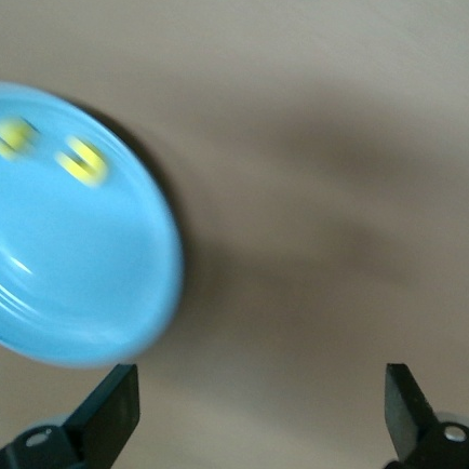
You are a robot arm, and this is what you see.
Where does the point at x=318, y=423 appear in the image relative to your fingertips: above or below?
The point at x=318, y=423 appears below the fingertips in the image.
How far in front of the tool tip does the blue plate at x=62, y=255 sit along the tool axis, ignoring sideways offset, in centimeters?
About 14.5 cm.
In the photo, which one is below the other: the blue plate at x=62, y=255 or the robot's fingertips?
The robot's fingertips appear below the blue plate at x=62, y=255 in the photo.
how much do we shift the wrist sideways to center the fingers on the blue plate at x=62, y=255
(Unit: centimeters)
From here, 15.8 cm left.
